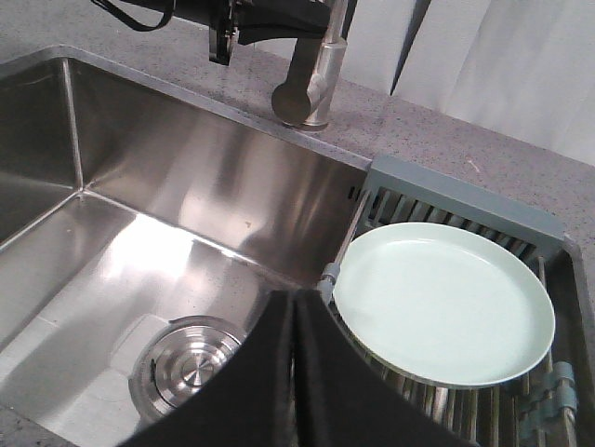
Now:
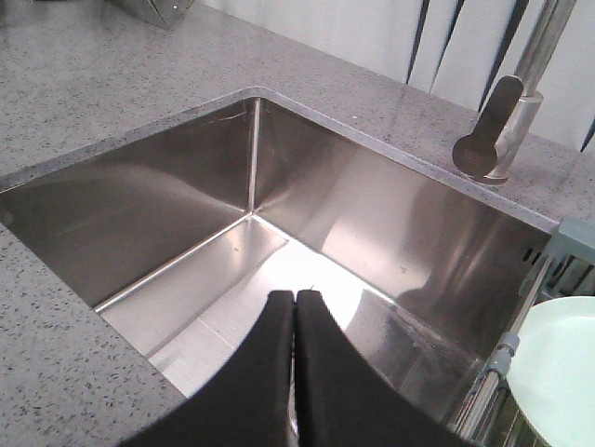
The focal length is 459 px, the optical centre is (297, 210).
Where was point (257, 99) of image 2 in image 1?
[64, 59]
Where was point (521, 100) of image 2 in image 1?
[326, 46]
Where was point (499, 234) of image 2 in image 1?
[326, 177]
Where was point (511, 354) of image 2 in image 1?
[333, 282]
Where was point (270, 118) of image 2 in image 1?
[83, 80]
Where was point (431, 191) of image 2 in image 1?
[260, 143]
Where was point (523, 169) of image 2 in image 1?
[342, 114]
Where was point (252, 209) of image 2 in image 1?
[82, 185]
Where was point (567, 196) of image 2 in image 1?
[379, 135]
